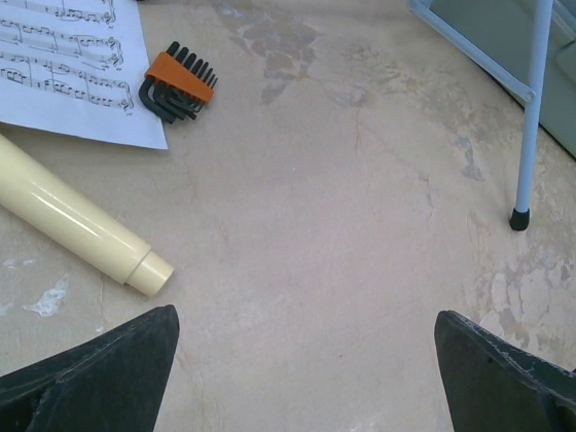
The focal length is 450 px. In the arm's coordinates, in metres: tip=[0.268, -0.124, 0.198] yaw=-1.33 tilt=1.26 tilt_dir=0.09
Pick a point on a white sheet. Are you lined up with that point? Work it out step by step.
White sheet: at (29, 61)
Going straight down, the gripper lands at: (195, 371)
Gap right in the image ≈ -0.137 m
Gap up in the image ≈ 0.187 m
Image right, in the arm's axes = (cos(yaw), sin(yaw)) = (cos(-1.33), sin(-1.33)) = (0.238, -0.971)
Image up, in the arm's axes = (-sin(yaw), cos(yaw)) = (0.971, 0.238)
Move = gap right × image right + gap up × image up = -0.137 × (0.238, -0.971) + 0.187 × (0.971, 0.238) = (0.149, 0.178) m
Goal = tip + move = (0.268, -0.124) + (0.149, 0.178) = (0.417, 0.054) m
Length of the move = √(0.149² + 0.178²) = 0.232 m
Lined up (within 0.02 m)? 0.232 ≥ 0.02, so no
